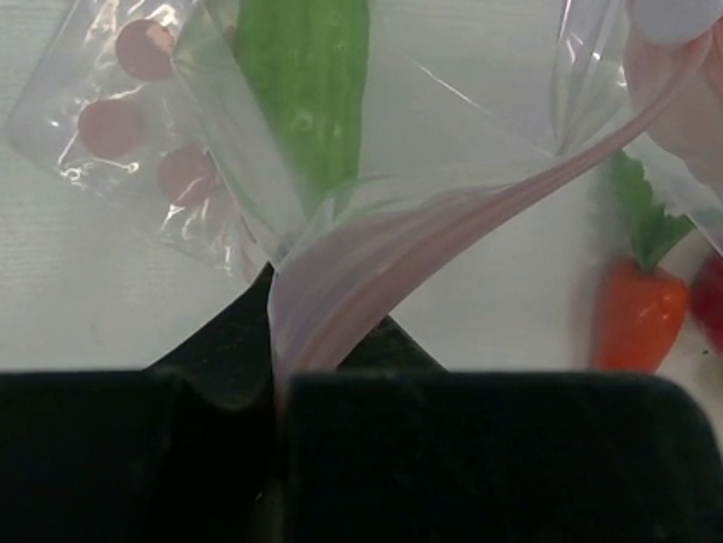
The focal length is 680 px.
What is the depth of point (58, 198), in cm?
31.3
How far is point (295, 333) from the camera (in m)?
0.090
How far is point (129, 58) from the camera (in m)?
0.301
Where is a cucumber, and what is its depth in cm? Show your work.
Pixel: (300, 42)
Edges: (236, 43), (368, 43)
Apparent span = 368 - 236 = 132 px
Actual span ≈ 6.2 cm
Distance = focal length × actual span / apparent span = 680 × 6.2 / 132 = 31.9 cm
